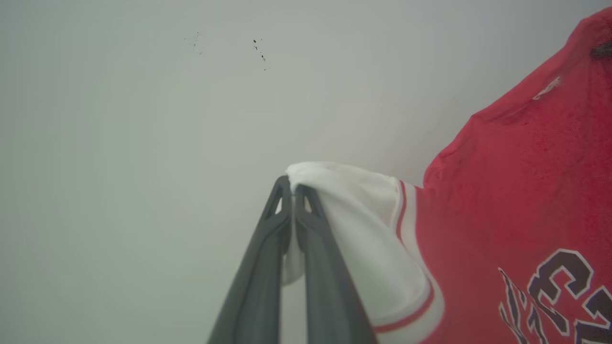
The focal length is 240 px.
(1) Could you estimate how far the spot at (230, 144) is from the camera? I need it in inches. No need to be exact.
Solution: The spot at (230, 144) has a depth from the camera of 14 in.
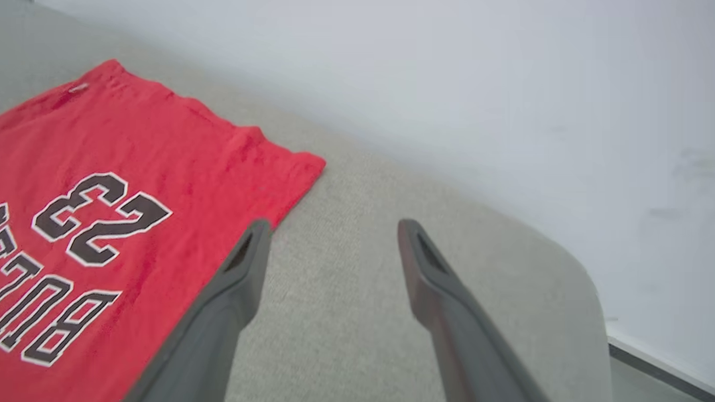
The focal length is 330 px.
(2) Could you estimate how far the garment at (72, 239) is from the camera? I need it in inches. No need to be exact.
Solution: The garment at (72, 239) has a depth from the camera of 10 in.
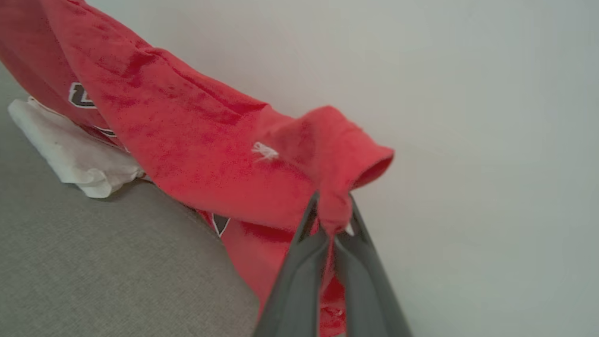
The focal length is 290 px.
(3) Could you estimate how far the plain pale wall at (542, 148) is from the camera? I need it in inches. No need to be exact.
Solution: The plain pale wall at (542, 148) has a depth from the camera of 8 in.
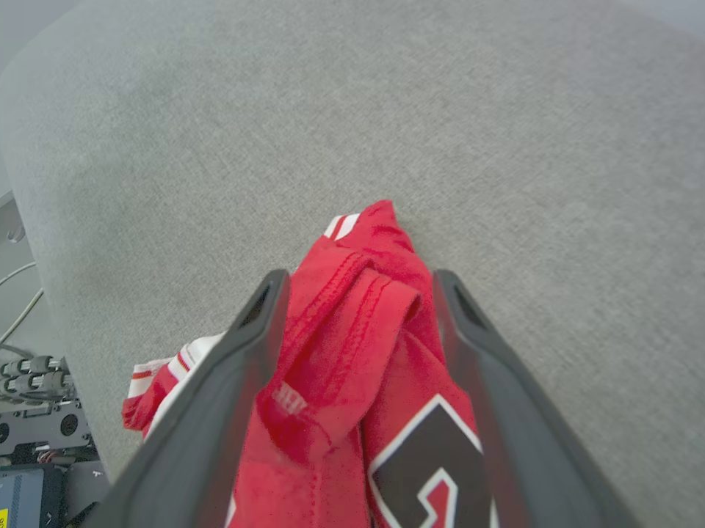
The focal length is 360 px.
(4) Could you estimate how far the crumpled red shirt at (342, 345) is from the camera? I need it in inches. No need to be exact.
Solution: The crumpled red shirt at (342, 345) has a depth from the camera of 6 in.
